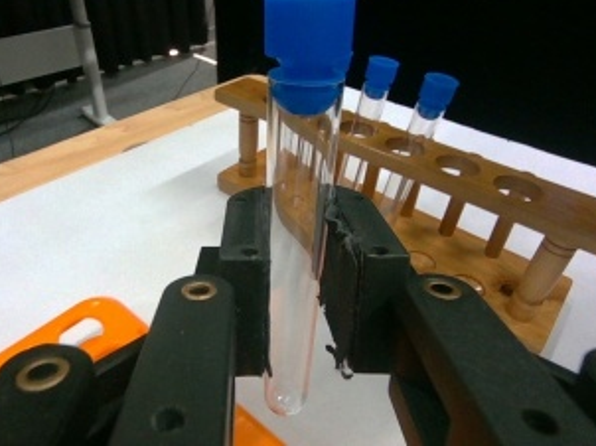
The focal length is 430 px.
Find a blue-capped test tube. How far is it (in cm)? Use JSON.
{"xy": [308, 36], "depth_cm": 5.9}
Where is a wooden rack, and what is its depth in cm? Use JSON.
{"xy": [523, 285], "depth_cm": 22.3}
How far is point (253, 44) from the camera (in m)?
1.377
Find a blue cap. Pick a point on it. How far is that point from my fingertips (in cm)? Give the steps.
Where the fingertips would meet: at (290, 238), depth ≈ 11.4 cm
Blue cap: at (439, 85), depth ≈ 20.9 cm
Ahead = object depth - fingertip depth = 20.9 - 11.4 = 9.5 cm
Right of the fingertips ≈ 8.1 cm
Down from the fingertips ≈ -6.8 cm
Distance = √(ahead² + right² + down²) = √(9.5² + 8.1² + (-6.8)²) = 14.2 cm
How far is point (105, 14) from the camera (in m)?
2.065
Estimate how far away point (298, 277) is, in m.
0.085
